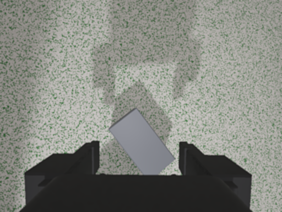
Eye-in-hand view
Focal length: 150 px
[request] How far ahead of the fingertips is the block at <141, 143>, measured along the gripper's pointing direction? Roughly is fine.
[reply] 3 centimeters
